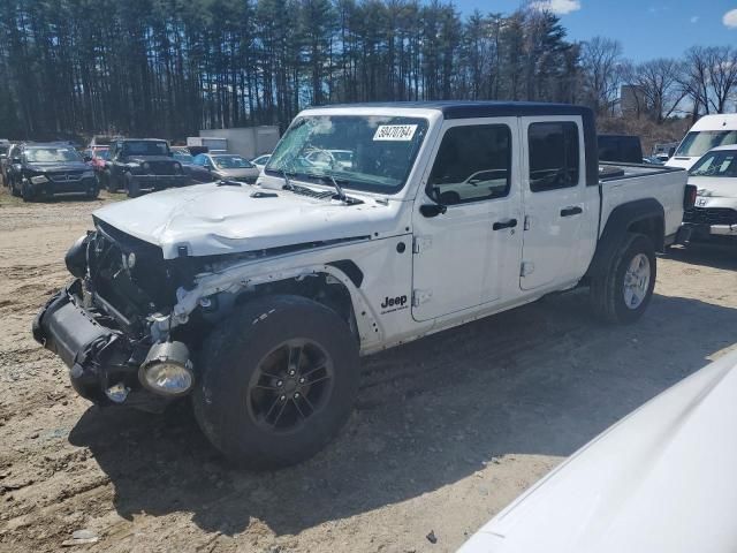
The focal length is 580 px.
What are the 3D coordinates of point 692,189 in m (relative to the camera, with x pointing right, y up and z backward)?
(3.69, 0.99, -6.63)

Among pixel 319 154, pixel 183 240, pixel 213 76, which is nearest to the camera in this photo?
pixel 183 240

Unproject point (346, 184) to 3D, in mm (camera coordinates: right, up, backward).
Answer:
(-162, 659, -4188)

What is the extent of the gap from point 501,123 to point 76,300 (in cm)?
328

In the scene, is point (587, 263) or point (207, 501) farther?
point (587, 263)

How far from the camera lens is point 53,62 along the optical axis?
60.9m

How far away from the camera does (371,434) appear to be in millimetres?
3750

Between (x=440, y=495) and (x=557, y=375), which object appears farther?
(x=557, y=375)

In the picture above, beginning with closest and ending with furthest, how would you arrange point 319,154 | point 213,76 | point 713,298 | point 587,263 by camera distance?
point 319,154
point 587,263
point 713,298
point 213,76

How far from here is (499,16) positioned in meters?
66.1

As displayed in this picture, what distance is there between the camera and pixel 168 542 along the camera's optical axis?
9.12 ft

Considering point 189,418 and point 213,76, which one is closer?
point 189,418

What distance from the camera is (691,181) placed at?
32.3ft

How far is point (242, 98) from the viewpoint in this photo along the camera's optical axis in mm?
66062

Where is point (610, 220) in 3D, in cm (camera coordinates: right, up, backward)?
(230, 53, -553)

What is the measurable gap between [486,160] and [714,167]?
7816mm

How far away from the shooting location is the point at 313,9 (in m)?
58.4

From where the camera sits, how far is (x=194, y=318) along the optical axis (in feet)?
10.5

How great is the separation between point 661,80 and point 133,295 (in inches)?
3212

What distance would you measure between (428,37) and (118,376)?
224 ft

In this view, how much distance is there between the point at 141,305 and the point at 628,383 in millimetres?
3640

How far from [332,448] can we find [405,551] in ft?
3.14

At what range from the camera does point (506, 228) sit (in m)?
4.38
